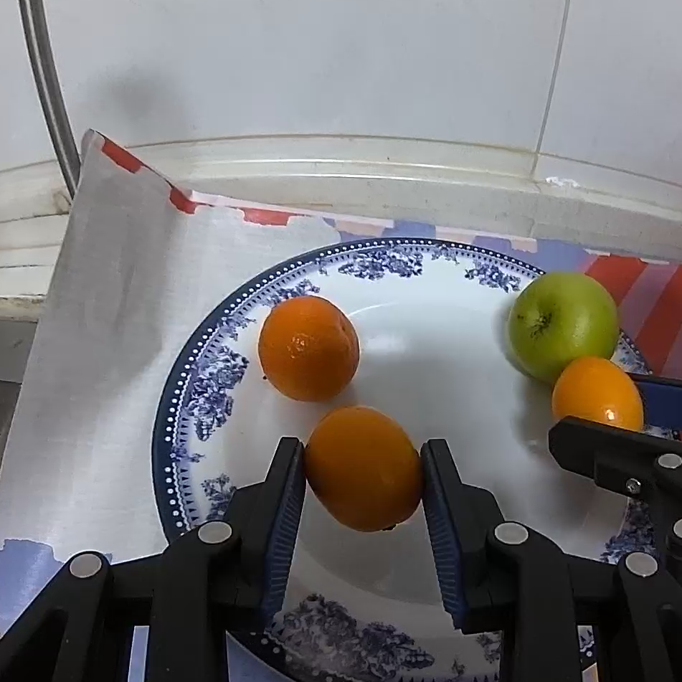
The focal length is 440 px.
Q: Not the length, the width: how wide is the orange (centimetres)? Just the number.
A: 2.9
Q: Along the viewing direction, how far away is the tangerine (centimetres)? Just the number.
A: 15.7
